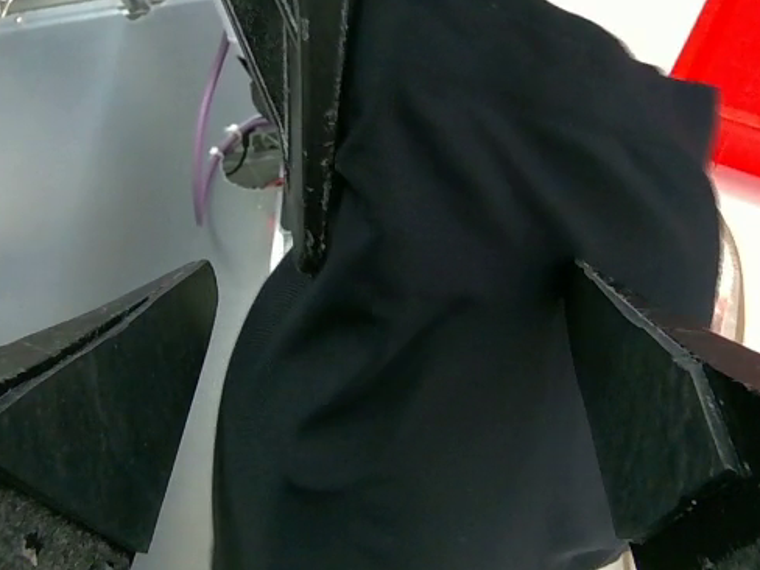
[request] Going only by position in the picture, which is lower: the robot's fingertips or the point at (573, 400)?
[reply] the point at (573, 400)
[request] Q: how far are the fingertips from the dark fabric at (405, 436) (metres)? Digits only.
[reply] 0.039
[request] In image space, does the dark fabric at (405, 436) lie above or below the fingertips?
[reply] below
